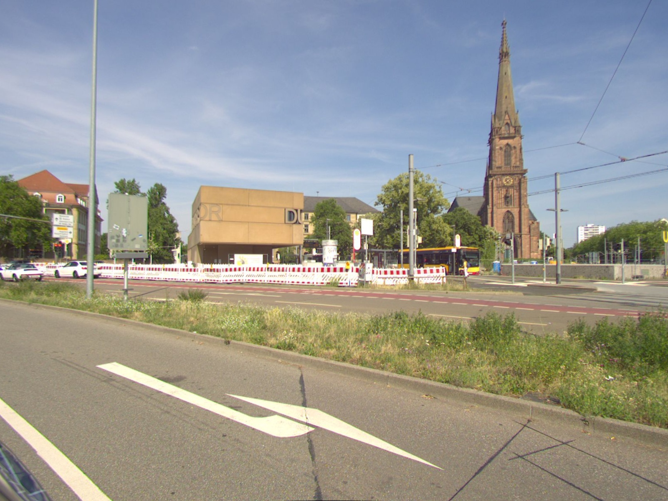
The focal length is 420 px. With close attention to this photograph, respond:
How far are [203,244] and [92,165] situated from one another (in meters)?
21.5

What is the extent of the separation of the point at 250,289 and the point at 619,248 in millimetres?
29087

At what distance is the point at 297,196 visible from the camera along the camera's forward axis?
38201mm

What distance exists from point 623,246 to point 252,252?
31.7 metres

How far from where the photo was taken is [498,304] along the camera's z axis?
47.4 feet

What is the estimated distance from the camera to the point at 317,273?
79.7ft

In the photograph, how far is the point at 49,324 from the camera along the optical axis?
31.2 ft

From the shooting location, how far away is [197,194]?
37221 millimetres

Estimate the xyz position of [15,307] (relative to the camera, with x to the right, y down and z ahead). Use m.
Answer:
(-10.09, 1.76, 13.16)

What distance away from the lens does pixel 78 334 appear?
321 inches

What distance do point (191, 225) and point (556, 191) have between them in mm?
35854

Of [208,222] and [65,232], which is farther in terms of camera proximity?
[65,232]

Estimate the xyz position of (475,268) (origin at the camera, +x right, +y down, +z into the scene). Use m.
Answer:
(13.83, 1.73, 40.88)

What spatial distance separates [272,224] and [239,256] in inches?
159

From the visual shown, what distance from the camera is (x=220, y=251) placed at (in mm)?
38881

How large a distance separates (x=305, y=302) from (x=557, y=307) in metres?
8.37

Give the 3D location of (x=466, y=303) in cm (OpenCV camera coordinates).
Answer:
(453, 178, 1435)

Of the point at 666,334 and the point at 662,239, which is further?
the point at 662,239

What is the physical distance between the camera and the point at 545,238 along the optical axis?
1181 inches

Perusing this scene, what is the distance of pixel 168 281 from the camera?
103 feet

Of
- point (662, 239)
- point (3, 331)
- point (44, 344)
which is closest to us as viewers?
point (44, 344)

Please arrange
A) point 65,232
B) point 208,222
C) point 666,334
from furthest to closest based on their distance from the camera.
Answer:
point 65,232, point 208,222, point 666,334
